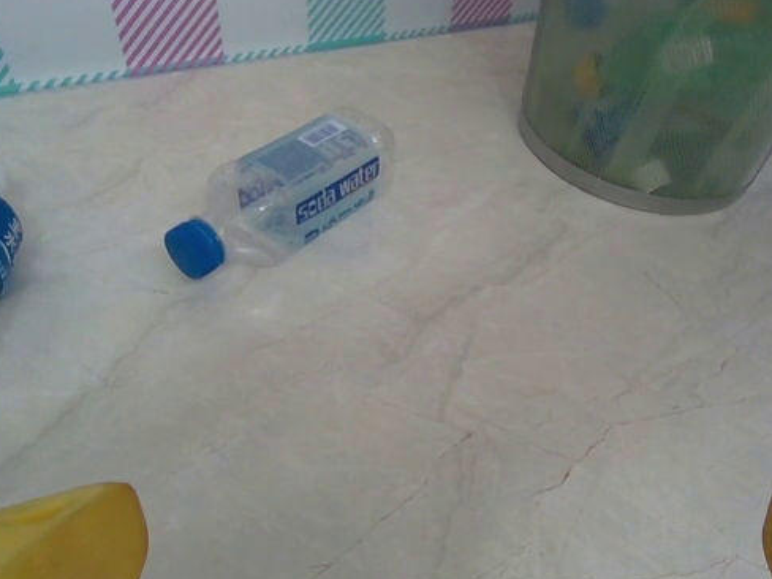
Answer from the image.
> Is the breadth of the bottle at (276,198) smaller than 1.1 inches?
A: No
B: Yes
A
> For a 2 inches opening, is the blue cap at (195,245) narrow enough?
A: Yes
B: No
A
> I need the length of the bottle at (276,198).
6 inches
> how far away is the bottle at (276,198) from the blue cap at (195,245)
2 inches
